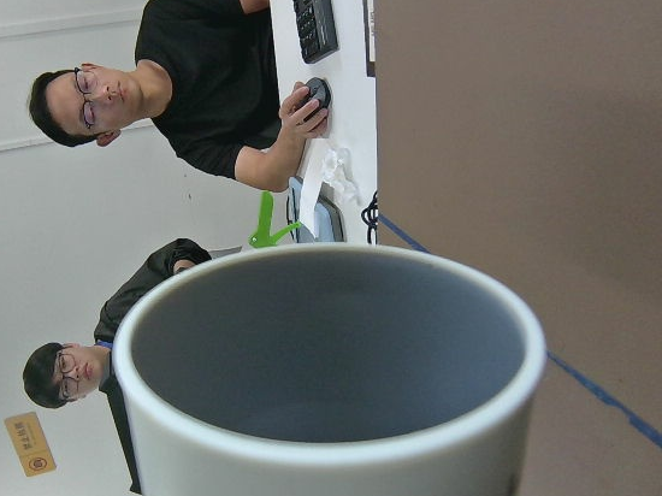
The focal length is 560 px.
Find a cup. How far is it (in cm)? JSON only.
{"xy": [326, 393], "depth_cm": 15.9}
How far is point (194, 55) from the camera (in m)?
1.338
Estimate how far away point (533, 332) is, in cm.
11.9
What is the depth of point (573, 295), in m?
0.389
